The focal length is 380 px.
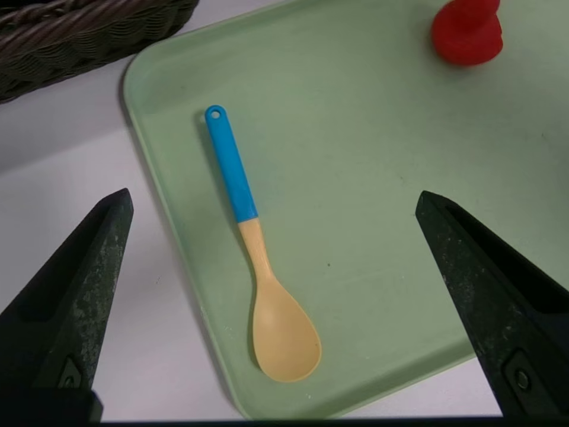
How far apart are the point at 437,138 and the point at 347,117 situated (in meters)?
0.066

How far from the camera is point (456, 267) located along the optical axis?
106 mm

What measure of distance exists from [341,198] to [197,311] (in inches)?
4.86

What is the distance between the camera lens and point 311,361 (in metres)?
0.239

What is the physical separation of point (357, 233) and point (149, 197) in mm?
144

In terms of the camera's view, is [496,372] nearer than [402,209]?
Yes

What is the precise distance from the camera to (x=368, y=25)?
0.290 meters

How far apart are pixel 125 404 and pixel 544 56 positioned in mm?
386

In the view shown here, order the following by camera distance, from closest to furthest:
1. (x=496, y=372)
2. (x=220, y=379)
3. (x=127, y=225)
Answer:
(x=496, y=372) < (x=127, y=225) < (x=220, y=379)

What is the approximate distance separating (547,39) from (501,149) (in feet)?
0.316

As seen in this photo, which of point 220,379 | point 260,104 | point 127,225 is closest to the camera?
point 127,225

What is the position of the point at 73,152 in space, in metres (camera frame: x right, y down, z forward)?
(-0.146, -0.043, 0.251)

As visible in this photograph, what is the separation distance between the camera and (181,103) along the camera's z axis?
0.263m

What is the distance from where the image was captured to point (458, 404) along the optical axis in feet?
0.856

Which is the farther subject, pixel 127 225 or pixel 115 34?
pixel 115 34

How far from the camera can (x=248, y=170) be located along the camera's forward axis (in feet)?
0.860

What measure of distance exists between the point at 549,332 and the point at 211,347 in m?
0.206

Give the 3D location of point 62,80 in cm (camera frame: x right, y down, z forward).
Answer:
(-15.7, -9.4, 25.4)

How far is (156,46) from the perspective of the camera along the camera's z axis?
0.258 meters

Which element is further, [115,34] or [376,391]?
[376,391]

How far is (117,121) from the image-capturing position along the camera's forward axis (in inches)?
10.17

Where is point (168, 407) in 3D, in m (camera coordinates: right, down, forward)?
(-0.075, 0.124, 0.236)

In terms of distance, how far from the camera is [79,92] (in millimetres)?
258
